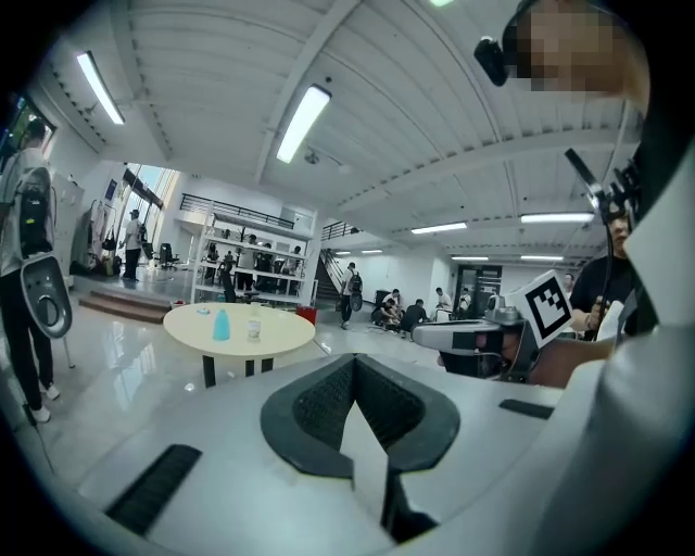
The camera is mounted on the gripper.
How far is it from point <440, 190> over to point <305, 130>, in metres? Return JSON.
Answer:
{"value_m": 2.25}
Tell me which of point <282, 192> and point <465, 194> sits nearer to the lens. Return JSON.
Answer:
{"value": "point <465, 194>"}
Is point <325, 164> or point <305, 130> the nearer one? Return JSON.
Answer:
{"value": "point <305, 130>"}
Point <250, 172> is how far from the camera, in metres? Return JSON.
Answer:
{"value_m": 2.60}
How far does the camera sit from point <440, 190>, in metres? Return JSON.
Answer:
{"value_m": 2.39}
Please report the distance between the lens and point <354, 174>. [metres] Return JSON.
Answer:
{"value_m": 2.48}
